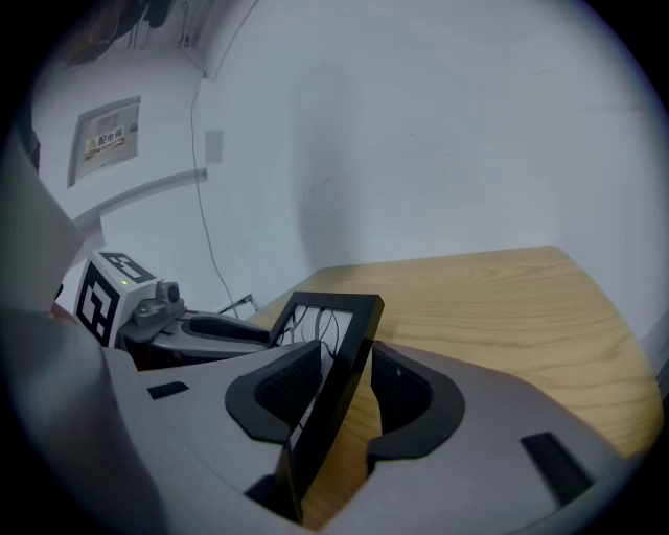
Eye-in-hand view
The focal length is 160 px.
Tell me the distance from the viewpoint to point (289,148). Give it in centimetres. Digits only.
40.2

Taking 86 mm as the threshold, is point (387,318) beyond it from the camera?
yes

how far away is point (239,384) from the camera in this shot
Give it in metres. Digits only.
0.050

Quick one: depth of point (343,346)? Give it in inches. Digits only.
3.8

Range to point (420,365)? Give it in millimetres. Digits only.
68

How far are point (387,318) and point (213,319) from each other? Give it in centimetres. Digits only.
21.6

